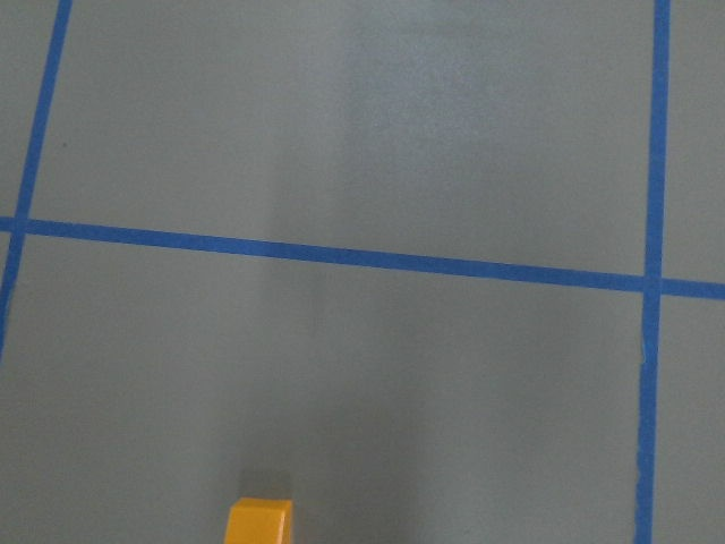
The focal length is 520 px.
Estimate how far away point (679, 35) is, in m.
0.331
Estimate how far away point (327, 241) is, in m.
0.328
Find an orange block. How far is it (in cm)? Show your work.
Location: (257, 520)
Edges: (229, 520), (291, 520)
Apparent span = 291 - 229 = 62 px
Physical span ≈ 3.4 cm
Distance = focal length · physical span / apparent span = 520 · 3.4 / 62 = 28.5 cm
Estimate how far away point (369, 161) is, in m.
0.333
